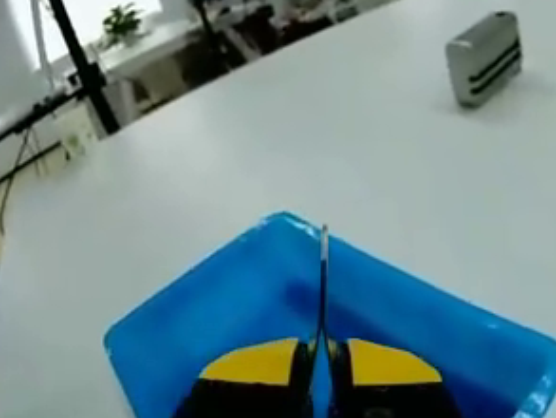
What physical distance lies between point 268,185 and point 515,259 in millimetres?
219

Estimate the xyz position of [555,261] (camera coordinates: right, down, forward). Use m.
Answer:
(0.151, 0.035, 0.183)

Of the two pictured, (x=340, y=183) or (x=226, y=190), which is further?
(x=226, y=190)

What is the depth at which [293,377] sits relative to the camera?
0.09 m

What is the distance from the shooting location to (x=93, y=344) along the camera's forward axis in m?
0.26

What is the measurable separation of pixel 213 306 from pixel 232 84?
0.54 metres

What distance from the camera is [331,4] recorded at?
215.9 cm

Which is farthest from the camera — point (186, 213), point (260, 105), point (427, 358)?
point (260, 105)

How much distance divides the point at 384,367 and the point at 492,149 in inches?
10.15

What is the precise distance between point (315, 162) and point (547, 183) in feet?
0.66

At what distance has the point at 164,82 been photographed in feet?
9.94

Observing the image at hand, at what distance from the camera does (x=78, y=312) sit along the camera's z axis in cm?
29.2

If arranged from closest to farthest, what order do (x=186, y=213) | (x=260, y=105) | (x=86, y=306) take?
1. (x=86, y=306)
2. (x=186, y=213)
3. (x=260, y=105)

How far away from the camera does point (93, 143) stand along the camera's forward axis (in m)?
0.62

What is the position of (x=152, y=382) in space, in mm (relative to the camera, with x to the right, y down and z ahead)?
(-62, 86, 178)

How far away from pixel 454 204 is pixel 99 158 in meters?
0.53

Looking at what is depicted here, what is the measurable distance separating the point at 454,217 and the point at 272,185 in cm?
16.5

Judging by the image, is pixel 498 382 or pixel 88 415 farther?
pixel 88 415

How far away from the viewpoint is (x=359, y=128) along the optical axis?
0.39 metres

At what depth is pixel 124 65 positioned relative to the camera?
1.87 meters

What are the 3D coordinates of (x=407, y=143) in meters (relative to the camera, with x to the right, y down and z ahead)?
(0.113, -0.056, 0.336)

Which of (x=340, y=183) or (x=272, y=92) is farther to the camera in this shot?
(x=272, y=92)

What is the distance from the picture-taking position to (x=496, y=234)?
21.8cm
